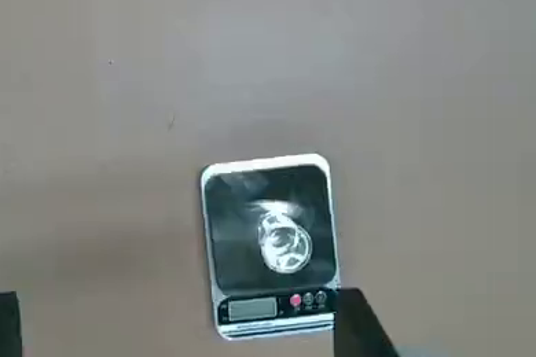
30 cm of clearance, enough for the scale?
Yep
